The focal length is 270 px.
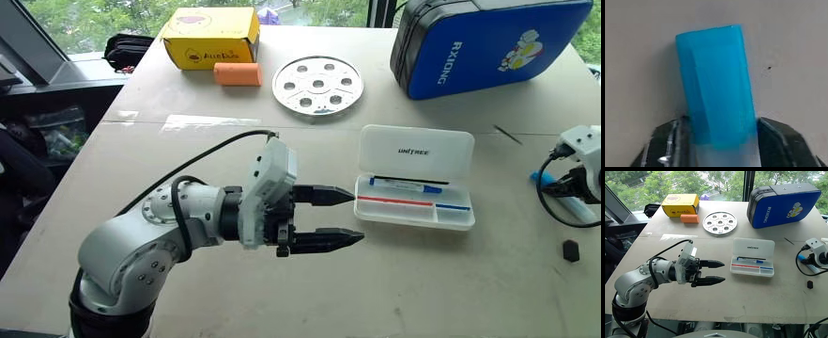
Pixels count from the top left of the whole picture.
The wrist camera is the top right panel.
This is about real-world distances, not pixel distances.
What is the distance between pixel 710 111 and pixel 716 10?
39mm

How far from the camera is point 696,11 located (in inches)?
3.98

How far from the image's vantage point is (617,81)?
0.093 m

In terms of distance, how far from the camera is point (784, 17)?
0.111 m

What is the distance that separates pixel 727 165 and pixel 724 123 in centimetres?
1.6

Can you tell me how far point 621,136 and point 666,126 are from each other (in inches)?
0.84

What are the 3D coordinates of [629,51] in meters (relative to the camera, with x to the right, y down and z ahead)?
(-0.031, -0.011, 0.094)

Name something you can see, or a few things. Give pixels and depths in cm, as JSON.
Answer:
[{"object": "blue cap", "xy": [716, 82], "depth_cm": 8.8}]

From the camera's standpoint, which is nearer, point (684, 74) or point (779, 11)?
point (684, 74)

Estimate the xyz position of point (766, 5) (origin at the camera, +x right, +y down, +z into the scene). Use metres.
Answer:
(0.019, -0.030, 0.109)

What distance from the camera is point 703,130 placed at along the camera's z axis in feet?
0.295

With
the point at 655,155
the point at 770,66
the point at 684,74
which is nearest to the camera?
the point at 655,155

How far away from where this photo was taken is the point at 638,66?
0.314 ft

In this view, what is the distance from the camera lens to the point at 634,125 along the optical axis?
9.6 cm

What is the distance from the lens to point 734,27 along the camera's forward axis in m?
0.088

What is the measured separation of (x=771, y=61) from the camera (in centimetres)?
11.0

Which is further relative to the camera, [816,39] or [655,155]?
[816,39]

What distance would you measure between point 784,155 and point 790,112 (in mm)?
42
